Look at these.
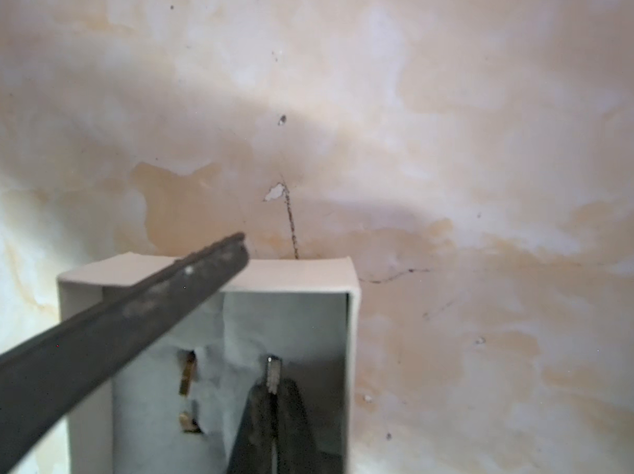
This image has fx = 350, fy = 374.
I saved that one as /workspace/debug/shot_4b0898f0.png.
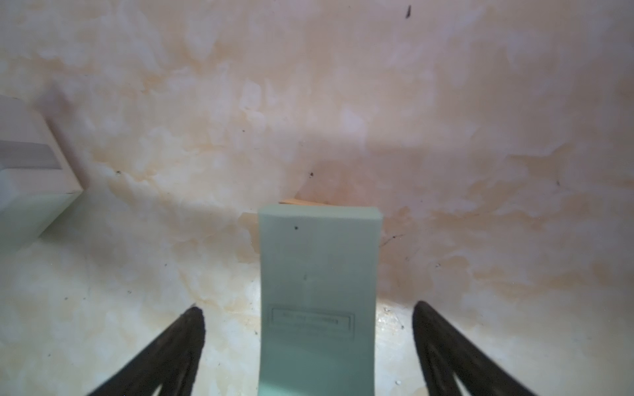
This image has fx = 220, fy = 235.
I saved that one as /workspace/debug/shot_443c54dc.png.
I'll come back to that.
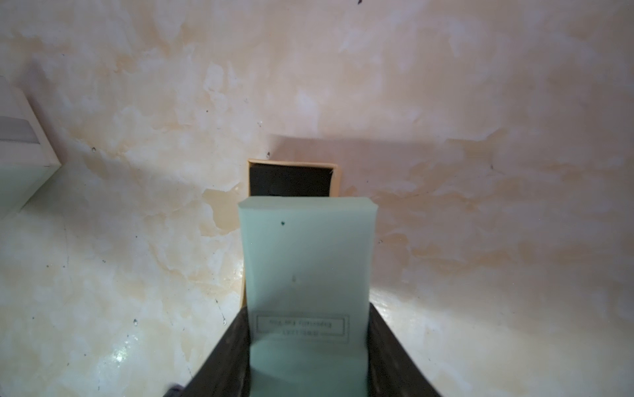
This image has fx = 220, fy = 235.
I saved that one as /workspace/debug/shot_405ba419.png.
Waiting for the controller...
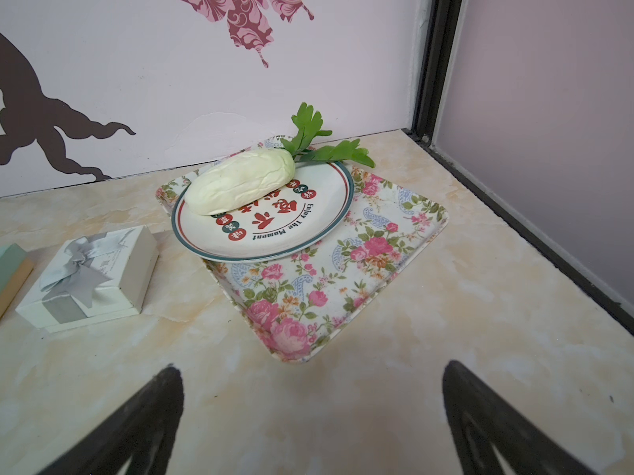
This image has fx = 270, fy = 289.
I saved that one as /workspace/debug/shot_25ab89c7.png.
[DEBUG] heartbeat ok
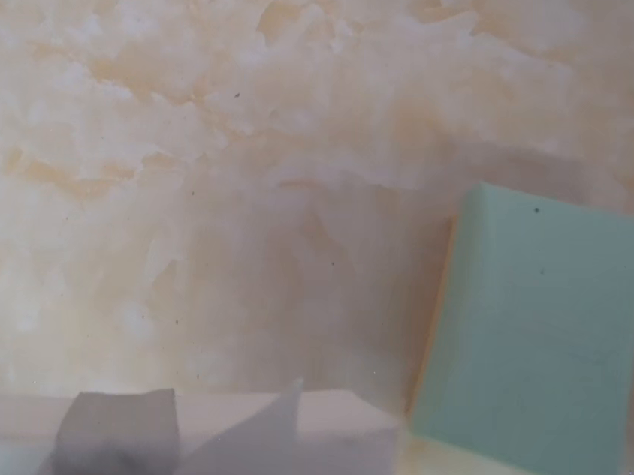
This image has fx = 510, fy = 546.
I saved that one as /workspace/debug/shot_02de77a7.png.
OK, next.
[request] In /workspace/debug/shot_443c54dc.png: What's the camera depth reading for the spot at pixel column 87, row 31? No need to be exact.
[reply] 6 inches.
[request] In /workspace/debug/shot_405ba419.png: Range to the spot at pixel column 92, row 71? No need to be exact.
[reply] 7 inches.
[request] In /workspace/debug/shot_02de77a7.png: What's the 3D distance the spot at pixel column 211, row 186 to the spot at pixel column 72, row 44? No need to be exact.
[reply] 4 inches.
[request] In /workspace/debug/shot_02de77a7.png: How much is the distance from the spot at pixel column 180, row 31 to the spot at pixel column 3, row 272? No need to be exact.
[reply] 5 inches.
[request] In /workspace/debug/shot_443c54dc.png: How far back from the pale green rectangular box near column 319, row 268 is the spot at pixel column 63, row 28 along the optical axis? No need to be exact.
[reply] 3 inches.
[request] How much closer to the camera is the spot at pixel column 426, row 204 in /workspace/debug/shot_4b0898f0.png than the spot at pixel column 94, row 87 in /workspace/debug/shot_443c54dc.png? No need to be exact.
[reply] 2 inches.
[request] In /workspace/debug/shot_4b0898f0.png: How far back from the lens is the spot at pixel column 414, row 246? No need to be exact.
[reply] 4 inches.
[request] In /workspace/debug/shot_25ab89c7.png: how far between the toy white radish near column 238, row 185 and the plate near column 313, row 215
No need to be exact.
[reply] 3 inches.
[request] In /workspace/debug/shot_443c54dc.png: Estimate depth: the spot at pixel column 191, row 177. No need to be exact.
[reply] 6 inches.
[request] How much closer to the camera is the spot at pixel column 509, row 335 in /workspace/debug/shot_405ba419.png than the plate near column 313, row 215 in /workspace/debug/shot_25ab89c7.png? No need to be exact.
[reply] 7 inches.
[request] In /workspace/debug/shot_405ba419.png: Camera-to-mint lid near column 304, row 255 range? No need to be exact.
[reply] 3 inches.
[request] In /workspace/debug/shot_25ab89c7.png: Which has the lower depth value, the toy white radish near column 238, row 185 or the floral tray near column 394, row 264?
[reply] The floral tray.
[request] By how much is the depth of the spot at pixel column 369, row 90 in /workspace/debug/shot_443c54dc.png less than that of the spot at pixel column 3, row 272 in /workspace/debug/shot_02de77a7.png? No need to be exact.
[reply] 2 inches.
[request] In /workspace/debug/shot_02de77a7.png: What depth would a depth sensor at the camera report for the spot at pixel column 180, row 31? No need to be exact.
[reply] 9 inches.
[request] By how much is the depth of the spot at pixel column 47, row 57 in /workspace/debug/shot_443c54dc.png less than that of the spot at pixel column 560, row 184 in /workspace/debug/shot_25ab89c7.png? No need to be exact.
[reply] 5 inches.
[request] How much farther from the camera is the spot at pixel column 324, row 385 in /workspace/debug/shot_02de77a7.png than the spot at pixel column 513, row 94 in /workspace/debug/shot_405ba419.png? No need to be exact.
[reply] 3 inches.
